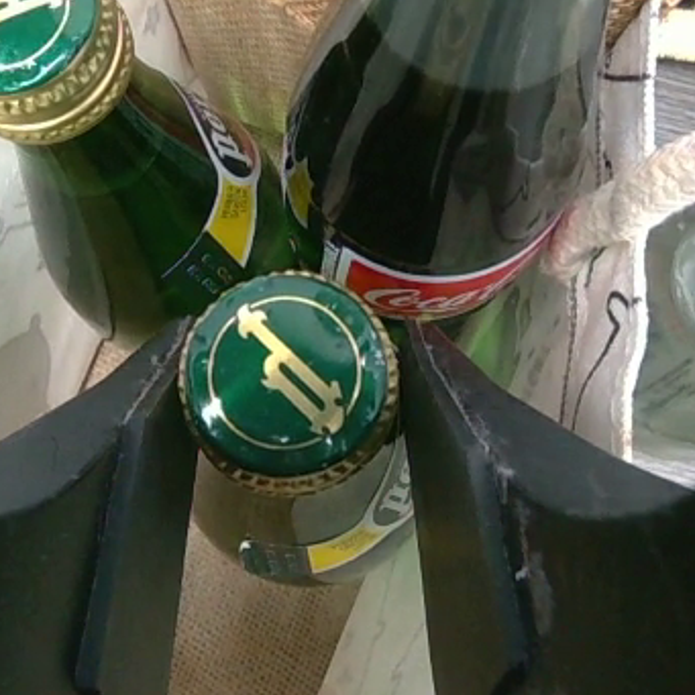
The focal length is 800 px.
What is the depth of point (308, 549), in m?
0.16
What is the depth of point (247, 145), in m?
0.18
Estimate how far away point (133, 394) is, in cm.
10.5
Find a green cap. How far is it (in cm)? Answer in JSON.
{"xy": [290, 365], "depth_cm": 11.7}
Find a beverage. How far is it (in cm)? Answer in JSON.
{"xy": [153, 194], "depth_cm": 15.2}
